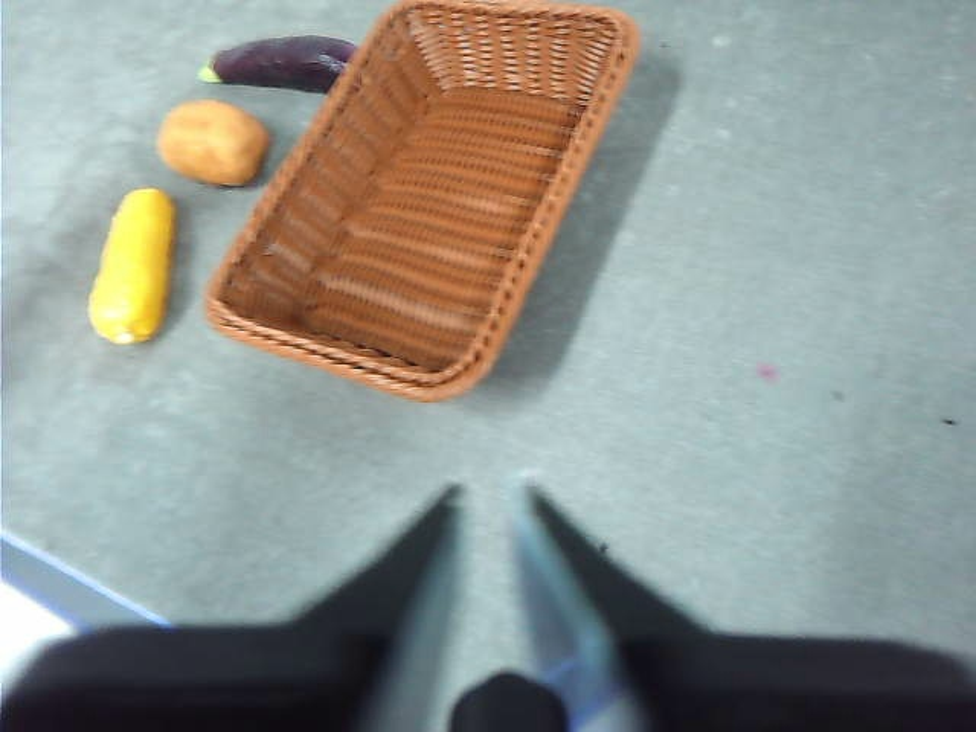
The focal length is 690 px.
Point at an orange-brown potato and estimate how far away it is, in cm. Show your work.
Position in the image: (214, 142)
Endpoints: (161, 125), (265, 159)
Size in pixels = sqrt((265 - 161)**2 + (159 - 125)**2) = 109 px
Physical size ~ 7.9 cm
Depth = focal length * physical size / size in pixels = 690 * 7.9 / 109 = 50.0 cm
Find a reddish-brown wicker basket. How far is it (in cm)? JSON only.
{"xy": [429, 197], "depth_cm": 47.7}
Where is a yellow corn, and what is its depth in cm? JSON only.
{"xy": [131, 263], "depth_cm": 47.7}
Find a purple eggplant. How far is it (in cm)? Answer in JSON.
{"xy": [282, 60], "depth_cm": 54.8}
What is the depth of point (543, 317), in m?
0.422
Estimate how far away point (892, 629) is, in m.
0.317
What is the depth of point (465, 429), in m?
0.403
